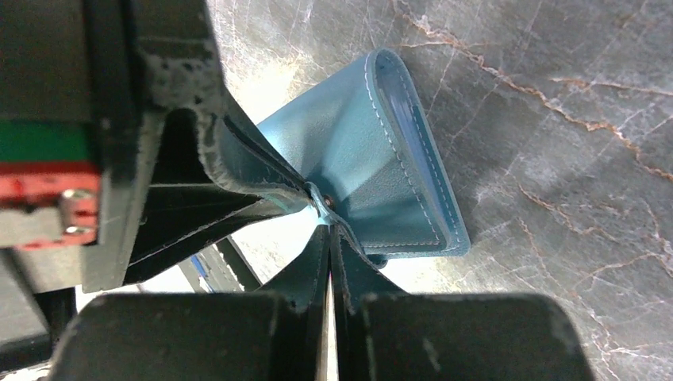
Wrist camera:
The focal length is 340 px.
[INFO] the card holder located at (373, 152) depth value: 0.120 metres
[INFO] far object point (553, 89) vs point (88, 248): Point (553, 89)
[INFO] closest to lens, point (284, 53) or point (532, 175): Point (532, 175)
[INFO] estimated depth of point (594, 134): 0.090 metres
